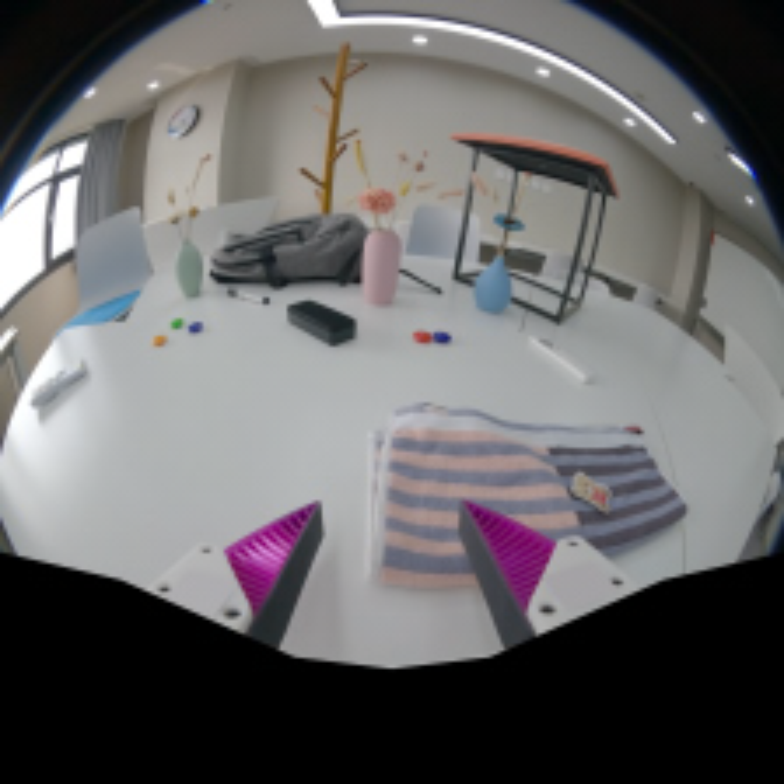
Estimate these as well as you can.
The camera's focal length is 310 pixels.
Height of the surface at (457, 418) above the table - 0.02 meters
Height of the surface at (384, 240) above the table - 0.14 meters
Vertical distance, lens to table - 0.22 meters
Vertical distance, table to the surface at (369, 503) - 0.00 meters
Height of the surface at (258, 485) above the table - 0.00 meters
